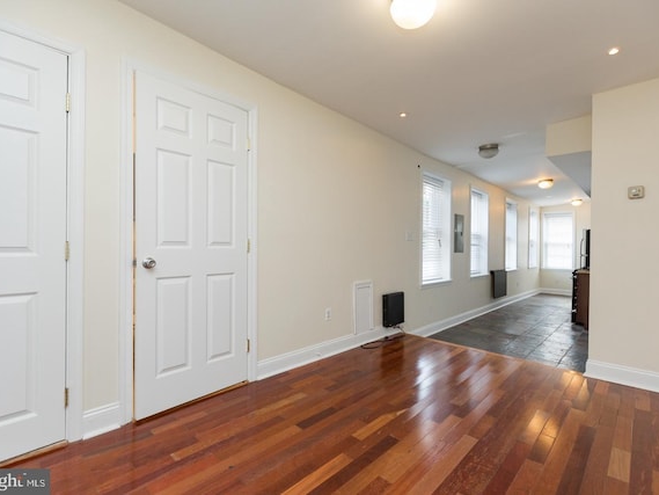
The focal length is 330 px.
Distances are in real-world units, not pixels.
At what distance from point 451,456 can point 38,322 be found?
2.26 m

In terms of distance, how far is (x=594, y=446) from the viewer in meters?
1.79

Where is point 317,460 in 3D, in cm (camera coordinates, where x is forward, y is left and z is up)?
(170, 6, -110)

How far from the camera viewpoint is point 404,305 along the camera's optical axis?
434 cm

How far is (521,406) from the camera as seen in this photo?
226cm

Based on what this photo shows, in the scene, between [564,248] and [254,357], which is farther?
[564,248]

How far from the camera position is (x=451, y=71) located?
2556 millimetres

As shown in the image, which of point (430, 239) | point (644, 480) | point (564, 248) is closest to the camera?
point (644, 480)

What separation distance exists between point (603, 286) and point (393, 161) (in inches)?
101

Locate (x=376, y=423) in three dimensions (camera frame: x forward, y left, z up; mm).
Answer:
(2046, -298, -1095)

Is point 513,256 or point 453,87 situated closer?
point 453,87

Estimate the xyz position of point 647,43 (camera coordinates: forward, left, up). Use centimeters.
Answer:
(213, -212, 136)

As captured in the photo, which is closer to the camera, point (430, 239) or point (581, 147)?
point (581, 147)

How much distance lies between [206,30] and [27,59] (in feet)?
3.26

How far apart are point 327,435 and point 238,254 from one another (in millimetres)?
1418

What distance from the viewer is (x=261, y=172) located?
2749mm

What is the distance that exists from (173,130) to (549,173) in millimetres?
5775

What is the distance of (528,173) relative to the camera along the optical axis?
552cm

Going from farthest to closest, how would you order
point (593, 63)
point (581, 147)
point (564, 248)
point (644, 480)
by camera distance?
point (564, 248)
point (581, 147)
point (593, 63)
point (644, 480)

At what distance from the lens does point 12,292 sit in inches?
66.6

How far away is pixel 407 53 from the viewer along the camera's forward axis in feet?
7.71

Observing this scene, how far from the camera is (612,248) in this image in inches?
109

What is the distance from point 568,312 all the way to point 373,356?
5244 mm
